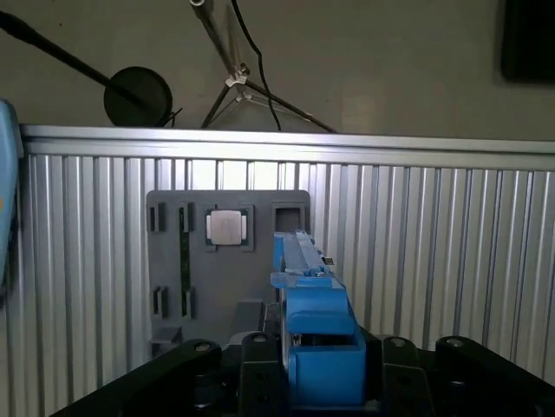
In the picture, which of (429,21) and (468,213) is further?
(429,21)

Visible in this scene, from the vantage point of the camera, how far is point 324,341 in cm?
11.1

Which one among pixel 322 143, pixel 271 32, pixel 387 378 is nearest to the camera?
pixel 387 378

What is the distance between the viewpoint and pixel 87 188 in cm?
43.7

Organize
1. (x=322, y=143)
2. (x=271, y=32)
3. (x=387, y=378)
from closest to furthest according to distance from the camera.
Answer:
(x=387, y=378), (x=322, y=143), (x=271, y=32)

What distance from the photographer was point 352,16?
3.959ft

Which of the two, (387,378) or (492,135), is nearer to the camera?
(387,378)

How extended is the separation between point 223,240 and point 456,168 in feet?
1.016

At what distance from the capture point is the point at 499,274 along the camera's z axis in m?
0.444

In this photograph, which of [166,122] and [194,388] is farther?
[166,122]

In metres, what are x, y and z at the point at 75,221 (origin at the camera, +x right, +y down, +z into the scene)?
(-0.259, 0.011, 0.440)

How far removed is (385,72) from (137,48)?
89.4cm

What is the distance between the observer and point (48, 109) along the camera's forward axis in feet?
4.118

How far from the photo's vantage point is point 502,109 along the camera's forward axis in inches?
48.12

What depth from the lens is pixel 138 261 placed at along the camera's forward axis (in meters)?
0.443

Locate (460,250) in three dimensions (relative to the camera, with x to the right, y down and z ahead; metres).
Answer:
(0.240, 0.049, 0.447)

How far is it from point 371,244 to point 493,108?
1101 millimetres

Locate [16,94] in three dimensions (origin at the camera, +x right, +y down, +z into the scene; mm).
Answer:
(-961, -438, 1250)

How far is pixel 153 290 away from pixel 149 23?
1.147m

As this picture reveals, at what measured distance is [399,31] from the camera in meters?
1.211

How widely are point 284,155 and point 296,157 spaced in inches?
0.57

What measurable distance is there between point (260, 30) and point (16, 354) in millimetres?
1162

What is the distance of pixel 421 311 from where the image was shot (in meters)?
0.446
